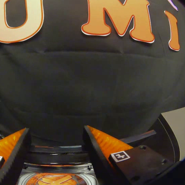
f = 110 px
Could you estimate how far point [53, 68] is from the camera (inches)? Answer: Roughly 17.9 in.
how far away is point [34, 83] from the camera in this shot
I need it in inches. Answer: Roughly 18.9 in.
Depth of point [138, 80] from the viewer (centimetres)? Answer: Roughly 57.4 cm.
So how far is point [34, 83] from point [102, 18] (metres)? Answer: Roughly 0.478 m.
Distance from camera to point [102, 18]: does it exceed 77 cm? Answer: No.
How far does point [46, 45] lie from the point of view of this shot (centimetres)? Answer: Roughly 38.4 cm.
